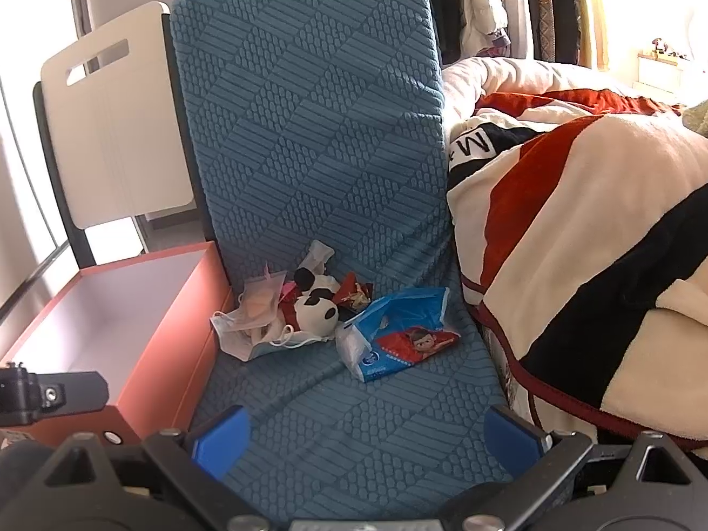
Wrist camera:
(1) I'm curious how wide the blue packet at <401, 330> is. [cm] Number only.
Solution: 9.1
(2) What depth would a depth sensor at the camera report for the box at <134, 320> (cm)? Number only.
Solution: 65.5
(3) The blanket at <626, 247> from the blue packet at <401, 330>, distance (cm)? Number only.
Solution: 29.6
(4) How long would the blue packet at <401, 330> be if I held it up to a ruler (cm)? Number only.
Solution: 14.0
